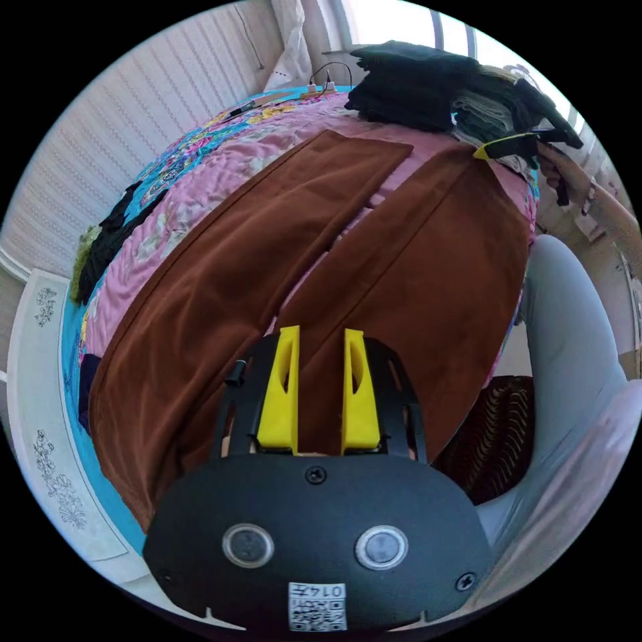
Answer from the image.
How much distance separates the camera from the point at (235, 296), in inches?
8.4

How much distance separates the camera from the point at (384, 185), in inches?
9.6

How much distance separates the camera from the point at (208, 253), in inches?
10.0

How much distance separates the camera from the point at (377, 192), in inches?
9.6

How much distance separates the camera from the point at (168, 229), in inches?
12.4

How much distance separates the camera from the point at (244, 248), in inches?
8.6

